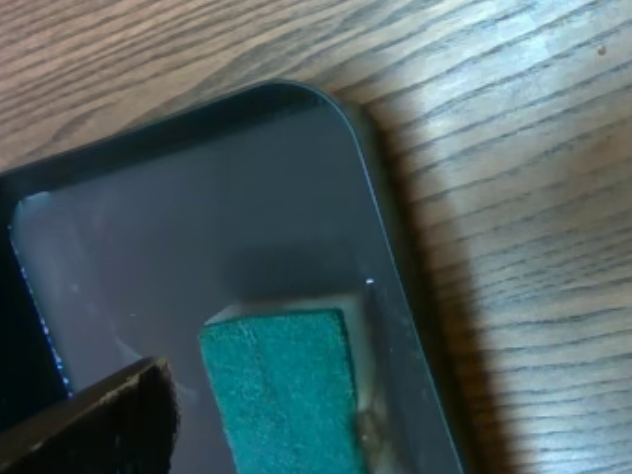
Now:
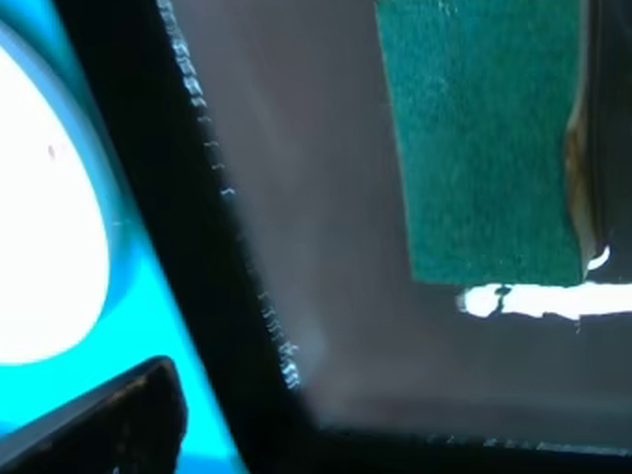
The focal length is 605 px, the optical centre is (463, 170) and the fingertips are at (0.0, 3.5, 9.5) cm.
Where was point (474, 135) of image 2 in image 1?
[290, 425]
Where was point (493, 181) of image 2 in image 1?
[310, 460]
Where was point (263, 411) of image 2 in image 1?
out of view
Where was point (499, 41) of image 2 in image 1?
[292, 355]
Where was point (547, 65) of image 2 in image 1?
[326, 370]
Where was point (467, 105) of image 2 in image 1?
[279, 403]
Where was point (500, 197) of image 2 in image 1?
[318, 473]
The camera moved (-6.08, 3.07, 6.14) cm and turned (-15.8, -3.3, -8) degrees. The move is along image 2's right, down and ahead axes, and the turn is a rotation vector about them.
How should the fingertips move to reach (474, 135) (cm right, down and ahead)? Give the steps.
Match in image 1: (290, 425)
Lens distortion: small
With the camera's turn undone = (290, 425) rotated by (15.8, 3.3, 8) degrees = (317, 222)
Shift in x = 317 - 474 = -157 px
Pixels from centre = 317 - 463 = -146 px
Depth = (focal length * move right - pixels from centre * move ahead) / shift = (605 * (-6.08) - (-146) * 6.14) / (-157) = (-3678.4 - (-896.44)) / (-157) = -2781.96 / (-157) = 17.7 cm
Right of the camera = (x - centre x) * depth / focal length = (474 - 463) * 17.7 / 605 = 0.3 cm
Down from the camera = (y - centre y) * depth / focal length = (135 - 170) * 17.7 / 605 = -1.0 cm
From the fingertips = (right, down, depth) - fingertips = (0.3, -1.0, 17.7) - (0.0, 3.5, 9.5) = (0.3, -4.5, 8.2) cm
Between the fingers? no
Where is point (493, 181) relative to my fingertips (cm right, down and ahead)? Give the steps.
Match in image 1: (310, 460)
Lens distortion: small
With the camera's turn undone = (310, 460) rotated by (15.8, 3.3, 8) degrees = (333, 254)
Shift in x = 333 - 493 = -160 px
Pixels from centre = 333 - 463 = -130 px
Depth = (focal length * move right - pixels from centre * move ahead) / shift = (605 * (-6.08) - (-130) * 6.14) / (-160) = (-3678.4 - (-798.2)) / (-160) = -2880.2 / (-160) = 18.0 cm
Right of the camera = (x - centre x) * depth / focal length = (493 - 463) * 18.0 / 605 = 0.9 cm
Down from the camera = (y - centre y) * depth / focal length = (181 - 170) * 18.0 / 605 = 0.3 cm
From the fingertips = (right, down, depth) - fingertips = (0.9, 0.3, 18.0) - (0.0, 3.5, 9.5) = (0.9, -3.2, 8.5) cm
Between the fingers? no
